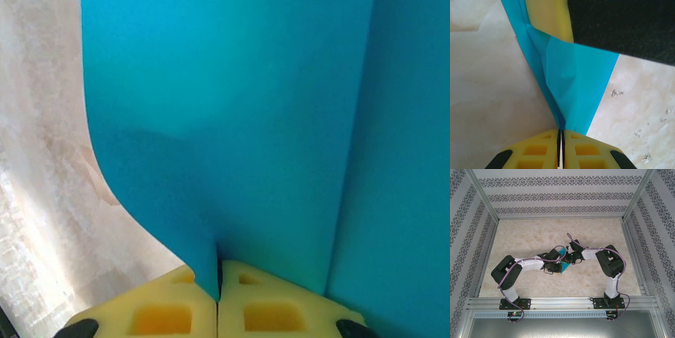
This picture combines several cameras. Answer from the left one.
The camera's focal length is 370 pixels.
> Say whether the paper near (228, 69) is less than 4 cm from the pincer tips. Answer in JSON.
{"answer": false}
